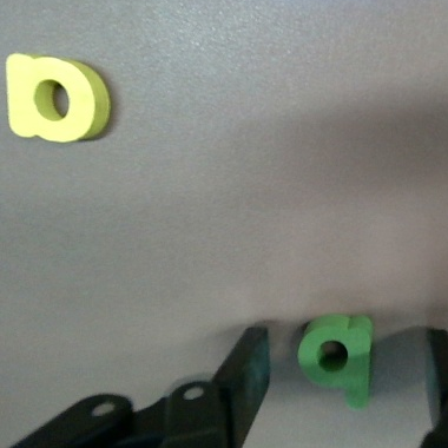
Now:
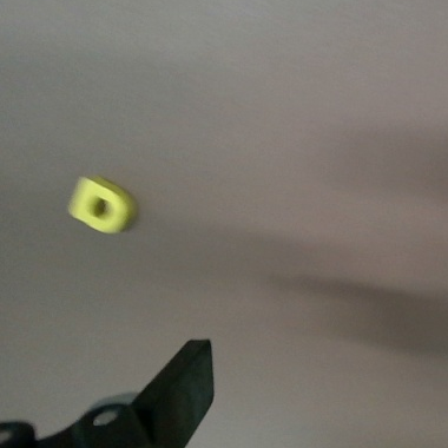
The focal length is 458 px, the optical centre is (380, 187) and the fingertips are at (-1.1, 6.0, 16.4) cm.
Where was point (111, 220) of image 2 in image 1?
[73, 121]
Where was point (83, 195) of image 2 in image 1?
[24, 82]
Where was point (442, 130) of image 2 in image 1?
out of view
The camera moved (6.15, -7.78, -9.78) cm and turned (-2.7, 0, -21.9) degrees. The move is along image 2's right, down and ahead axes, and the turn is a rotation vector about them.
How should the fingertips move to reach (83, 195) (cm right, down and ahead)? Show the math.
Match in image 1: (24, 82)
Lens distortion: small
With the camera's turn undone = (24, 82) rotated by (2.7, 0, 21.9) degrees = (87, -69)
Disparity in y = -69 - 195 = -264 px
Pixels from centre = -69 - 187 = -256 px
Depth = (focal length * move down - pixels from centre * move ahead) / disparity = (458 * (-7.78) - (-256) * (-9.78)) / (-264) = (-3563.24 - 2503.68) / (-264) = -6066.92 / (-264) = 23.0 cm
Right of the camera ~ -15.1 cm
Down from the camera ~ 0.4 cm
From the fingertips = (right, down, depth) - fingertips = (-15.1, 0.4, 23.0) - (-1.1, 6.0, 16.4) = (-14.0, -5.6, 6.6) cm
Would closing now pinch that exact spot? no
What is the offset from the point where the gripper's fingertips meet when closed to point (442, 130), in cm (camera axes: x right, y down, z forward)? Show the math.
Match in image 1: out of view, so can't triangulate
Estimated depth ~ 21.0 cm
Right of the camera = (x - centre x) * depth / focal length = (442 - 380) * 21.0 / 458 = 2.8 cm
Down from the camera = (y - centre y) * depth / focal length = (130 - 187) * 21.0 / 458 = -2.6 cm
From the fingertips = (right, down, depth) - fingertips = (2.8, -2.6, 21.0) - (-1.1, 6.0, 16.4) = (3.9, -8.6, 4.6) cm
Would closing now pinch that exact spot? no
